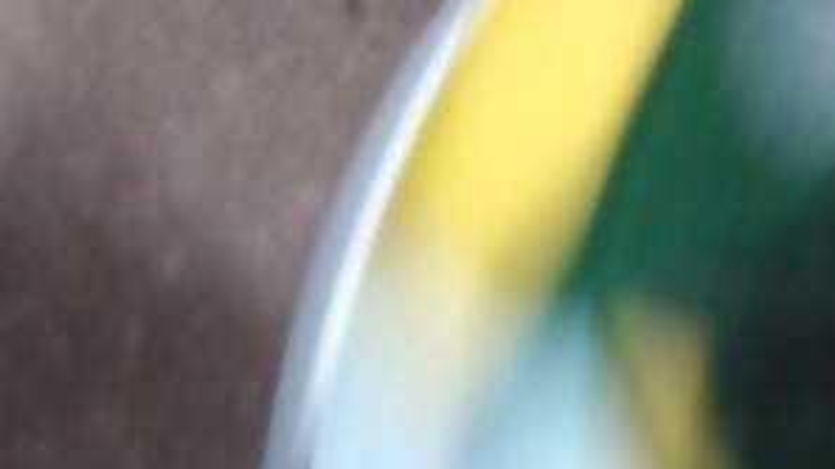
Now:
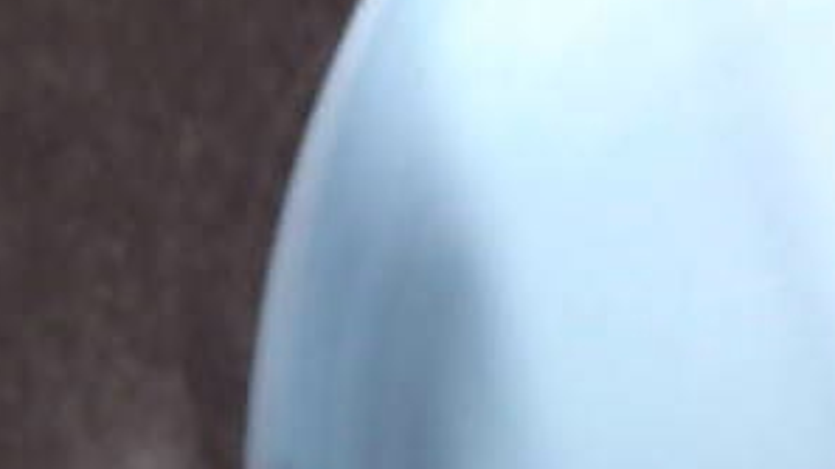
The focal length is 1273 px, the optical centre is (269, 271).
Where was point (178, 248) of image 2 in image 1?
out of view
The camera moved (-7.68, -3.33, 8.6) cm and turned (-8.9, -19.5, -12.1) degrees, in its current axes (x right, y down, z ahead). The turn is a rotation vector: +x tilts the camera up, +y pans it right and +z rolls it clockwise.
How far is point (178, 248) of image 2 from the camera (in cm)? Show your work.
Same point in image 1: out of view, so can't triangulate
Depth by eye ≈ 17.3 cm
